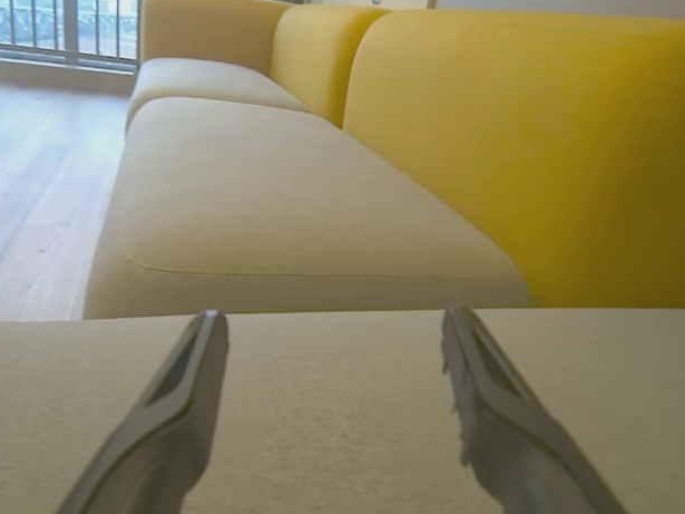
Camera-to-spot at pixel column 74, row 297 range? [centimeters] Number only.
115.1
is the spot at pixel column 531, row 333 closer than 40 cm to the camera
no
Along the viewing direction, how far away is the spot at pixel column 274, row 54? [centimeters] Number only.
262.7
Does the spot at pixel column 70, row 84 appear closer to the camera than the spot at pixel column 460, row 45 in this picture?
no
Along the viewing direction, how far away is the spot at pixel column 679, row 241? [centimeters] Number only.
72.7
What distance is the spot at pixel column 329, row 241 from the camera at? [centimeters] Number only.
68.5
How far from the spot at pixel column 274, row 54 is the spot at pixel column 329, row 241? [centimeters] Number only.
218.2
